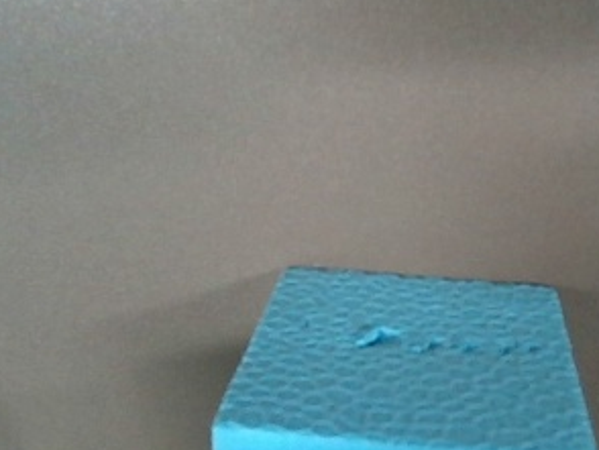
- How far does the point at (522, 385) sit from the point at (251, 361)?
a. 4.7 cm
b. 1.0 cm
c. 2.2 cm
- a. 4.7 cm
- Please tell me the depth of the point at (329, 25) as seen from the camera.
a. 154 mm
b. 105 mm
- a. 154 mm
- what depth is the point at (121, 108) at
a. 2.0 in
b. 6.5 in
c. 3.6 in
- b. 6.5 in
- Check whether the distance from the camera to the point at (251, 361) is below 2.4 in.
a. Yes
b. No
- b. No
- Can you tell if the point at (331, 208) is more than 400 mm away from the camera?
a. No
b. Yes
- a. No
